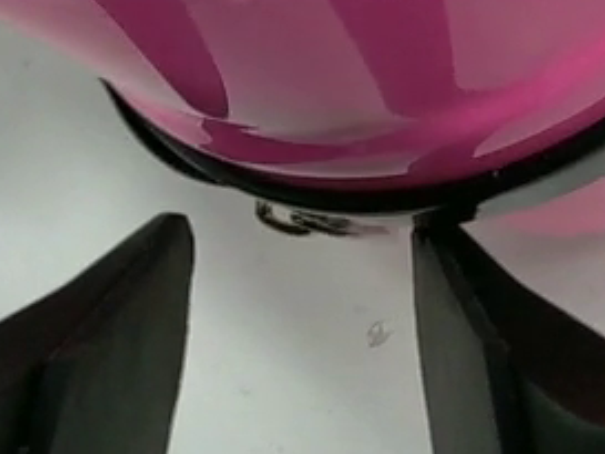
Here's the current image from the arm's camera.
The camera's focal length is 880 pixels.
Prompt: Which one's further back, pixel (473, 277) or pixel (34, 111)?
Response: Pixel (34, 111)

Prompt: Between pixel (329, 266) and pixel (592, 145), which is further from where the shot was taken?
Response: Pixel (329, 266)

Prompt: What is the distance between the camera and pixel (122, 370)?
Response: Roughly 106 millimetres

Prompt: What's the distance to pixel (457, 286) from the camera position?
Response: Roughly 108 millimetres

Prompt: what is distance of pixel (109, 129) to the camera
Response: Roughly 331 millimetres

